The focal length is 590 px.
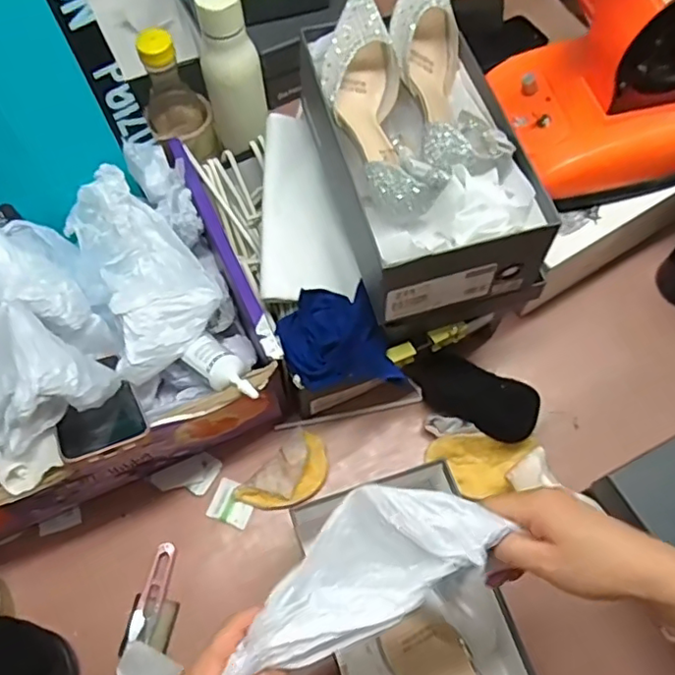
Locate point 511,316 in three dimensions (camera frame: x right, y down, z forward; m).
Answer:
(0.208, -0.023, 0.715)

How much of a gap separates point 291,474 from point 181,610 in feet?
0.57

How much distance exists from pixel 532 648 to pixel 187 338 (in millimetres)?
447

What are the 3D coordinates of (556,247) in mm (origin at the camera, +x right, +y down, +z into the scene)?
(236, -96, 648)

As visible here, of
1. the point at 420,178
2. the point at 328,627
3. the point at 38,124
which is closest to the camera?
the point at 328,627

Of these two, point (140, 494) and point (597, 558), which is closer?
point (597, 558)

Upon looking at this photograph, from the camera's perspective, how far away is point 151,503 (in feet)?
2.08

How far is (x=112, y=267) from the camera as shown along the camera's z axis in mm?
603

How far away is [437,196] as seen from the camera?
0.52 meters

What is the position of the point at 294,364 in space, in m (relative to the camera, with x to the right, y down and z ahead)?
(-0.043, 0.027, 0.585)

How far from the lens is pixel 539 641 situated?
0.55m

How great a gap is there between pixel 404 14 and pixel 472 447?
0.44 meters

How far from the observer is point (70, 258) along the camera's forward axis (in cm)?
59.7

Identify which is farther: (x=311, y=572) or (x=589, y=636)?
(x=589, y=636)

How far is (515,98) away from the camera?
661 mm

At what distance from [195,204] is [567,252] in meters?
0.40

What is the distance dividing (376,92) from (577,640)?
0.57 meters

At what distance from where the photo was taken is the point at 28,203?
0.62 m

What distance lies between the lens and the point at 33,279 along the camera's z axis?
0.55 metres

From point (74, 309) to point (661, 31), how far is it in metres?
0.60

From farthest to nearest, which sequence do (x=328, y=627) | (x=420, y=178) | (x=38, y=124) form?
(x=38, y=124), (x=420, y=178), (x=328, y=627)

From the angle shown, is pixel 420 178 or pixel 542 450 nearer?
pixel 420 178

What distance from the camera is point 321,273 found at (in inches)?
25.34
